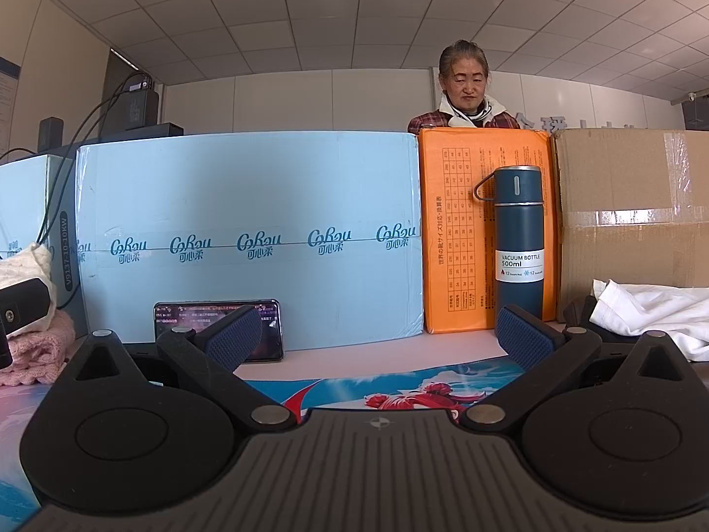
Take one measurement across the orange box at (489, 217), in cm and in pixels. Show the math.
True size: about 28.2 cm
Endpoints: (487, 128), (493, 326)
Size in pixels = sqrt((493 - 487)^2 + (326 - 128)^2) = 198 px
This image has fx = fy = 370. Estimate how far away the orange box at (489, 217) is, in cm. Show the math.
Distance from the camera = focal length * true size / size in pixels = 370 * 28.2 / 198 = 52.7 cm
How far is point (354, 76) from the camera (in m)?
4.065
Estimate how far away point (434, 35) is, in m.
3.259
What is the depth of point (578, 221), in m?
0.459
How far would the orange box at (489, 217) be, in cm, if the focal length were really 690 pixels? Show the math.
Distance from the camera = focal length * true size / size in pixels = 690 * 28.2 / 198 = 98.3 cm
